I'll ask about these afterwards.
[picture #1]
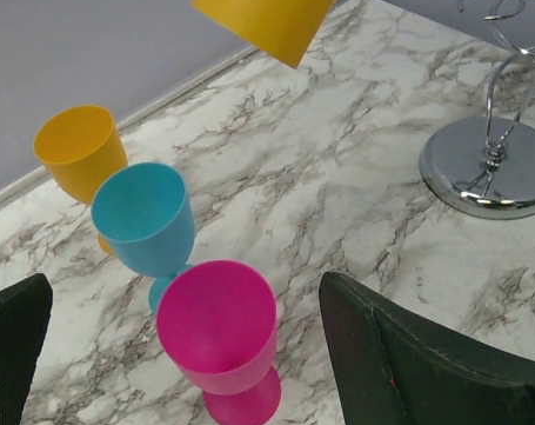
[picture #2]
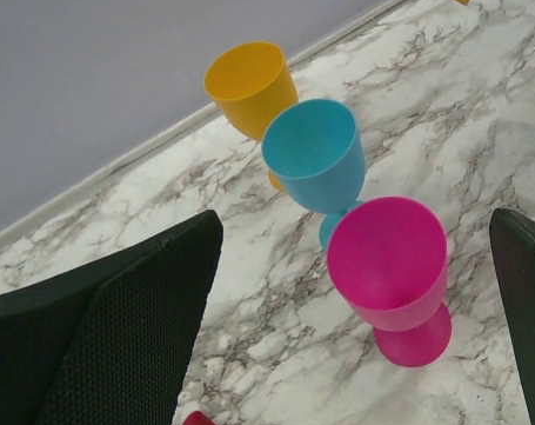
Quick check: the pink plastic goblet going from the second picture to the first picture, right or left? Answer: left
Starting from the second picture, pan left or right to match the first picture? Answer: right
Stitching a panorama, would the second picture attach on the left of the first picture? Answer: yes
